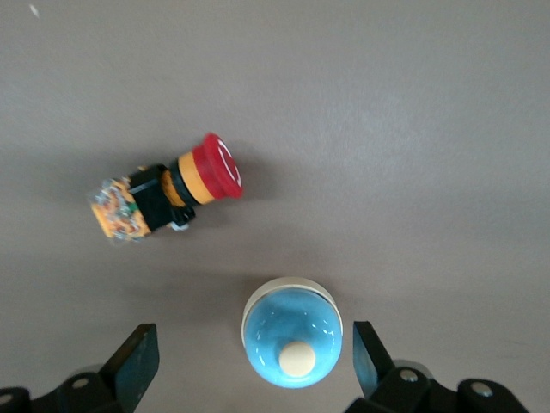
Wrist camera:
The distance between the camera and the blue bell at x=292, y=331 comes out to 18 centimetres.
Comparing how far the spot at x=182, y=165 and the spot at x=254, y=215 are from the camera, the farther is the spot at x=254, y=215.
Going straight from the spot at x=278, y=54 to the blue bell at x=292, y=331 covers 16 centimetres.
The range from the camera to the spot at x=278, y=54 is 19 centimetres.
